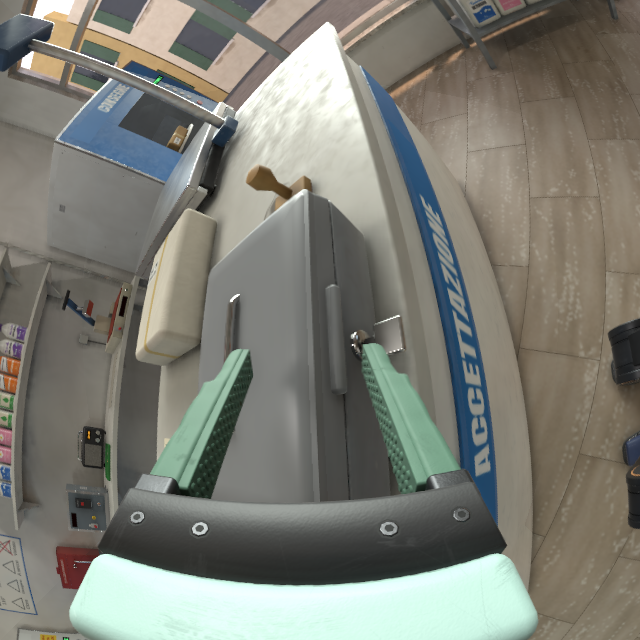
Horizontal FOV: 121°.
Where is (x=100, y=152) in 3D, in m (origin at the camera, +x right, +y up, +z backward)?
(-1.066, 0.813, -1.039)

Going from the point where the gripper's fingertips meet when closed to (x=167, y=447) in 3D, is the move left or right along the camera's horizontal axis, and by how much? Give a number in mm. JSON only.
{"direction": "left", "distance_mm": 42}

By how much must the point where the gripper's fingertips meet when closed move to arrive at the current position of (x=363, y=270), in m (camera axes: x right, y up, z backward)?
(0.043, 0.063, -0.079)

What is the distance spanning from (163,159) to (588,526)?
238.7 cm

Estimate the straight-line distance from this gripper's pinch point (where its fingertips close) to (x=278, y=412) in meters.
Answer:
0.036

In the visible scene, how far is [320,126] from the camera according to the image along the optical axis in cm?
39.4

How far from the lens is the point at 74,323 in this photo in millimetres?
1595

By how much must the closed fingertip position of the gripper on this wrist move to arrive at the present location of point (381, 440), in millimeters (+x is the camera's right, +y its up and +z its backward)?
(50, -61, -29)

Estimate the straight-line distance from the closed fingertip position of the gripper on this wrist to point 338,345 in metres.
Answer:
0.022

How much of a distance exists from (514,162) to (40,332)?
9.228ft

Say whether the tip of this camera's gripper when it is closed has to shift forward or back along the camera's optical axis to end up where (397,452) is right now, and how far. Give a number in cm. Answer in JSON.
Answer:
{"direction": "back", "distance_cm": 7.8}

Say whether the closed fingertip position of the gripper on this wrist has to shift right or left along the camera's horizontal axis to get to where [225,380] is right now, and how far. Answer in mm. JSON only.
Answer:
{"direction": "left", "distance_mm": 34}

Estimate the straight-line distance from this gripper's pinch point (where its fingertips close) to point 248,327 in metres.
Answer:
0.072

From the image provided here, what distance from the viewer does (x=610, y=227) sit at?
0.675m

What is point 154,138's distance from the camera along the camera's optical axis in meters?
1.643

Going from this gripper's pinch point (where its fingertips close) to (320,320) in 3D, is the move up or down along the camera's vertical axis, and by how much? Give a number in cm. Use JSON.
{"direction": "up", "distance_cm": 2.2}

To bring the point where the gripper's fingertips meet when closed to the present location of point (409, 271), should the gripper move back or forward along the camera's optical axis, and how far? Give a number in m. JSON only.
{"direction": "forward", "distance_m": 0.085}

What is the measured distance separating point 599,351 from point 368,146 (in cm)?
95.2

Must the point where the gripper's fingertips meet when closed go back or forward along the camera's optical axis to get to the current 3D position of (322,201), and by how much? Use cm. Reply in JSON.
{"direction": "forward", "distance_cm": 6.1}

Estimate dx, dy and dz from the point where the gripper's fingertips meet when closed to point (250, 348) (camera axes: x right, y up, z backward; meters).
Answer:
(-0.042, 0.002, -0.044)
